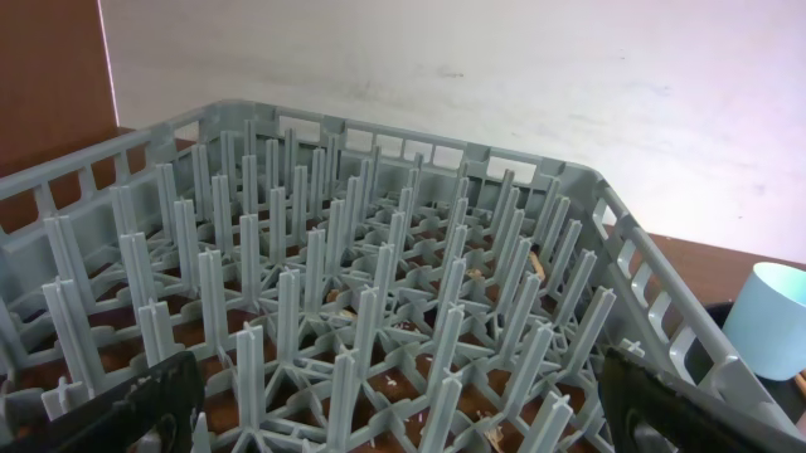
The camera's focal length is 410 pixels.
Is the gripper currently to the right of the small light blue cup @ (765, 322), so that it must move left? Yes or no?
No
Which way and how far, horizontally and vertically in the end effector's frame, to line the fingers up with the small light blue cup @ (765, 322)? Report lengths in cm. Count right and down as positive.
(30.6, 15.1)
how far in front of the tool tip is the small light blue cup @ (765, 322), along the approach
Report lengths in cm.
20.2
